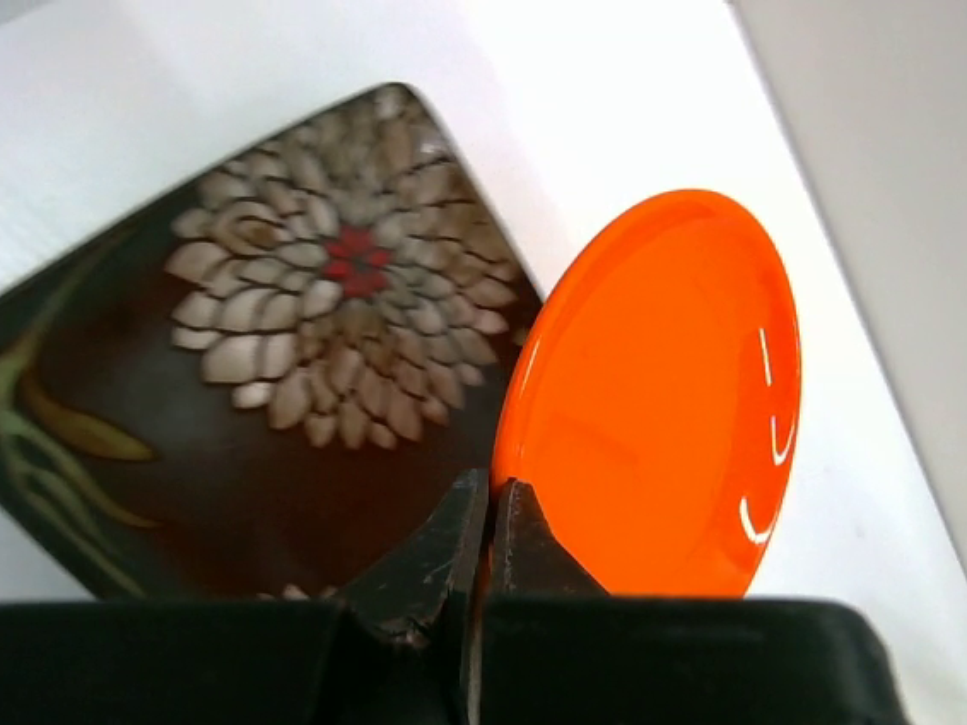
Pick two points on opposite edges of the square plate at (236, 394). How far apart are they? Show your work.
Physical span ~ 19.3 cm
Edge pixels: (24, 526), (504, 240)
Apparent span = sqrt((504 - 24)**2 + (526 - 240)**2) = 559 px
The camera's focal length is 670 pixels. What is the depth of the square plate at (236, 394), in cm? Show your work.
Depth = focal length * physical span / apparent span = 670 * 19.3 / 559 = 23.1 cm
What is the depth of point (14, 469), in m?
0.171
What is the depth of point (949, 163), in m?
0.457
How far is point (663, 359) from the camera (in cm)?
19.2
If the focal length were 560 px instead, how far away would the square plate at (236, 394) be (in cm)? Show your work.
Depth = focal length * physical span / apparent span = 560 * 19.3 / 559 = 19.3 cm
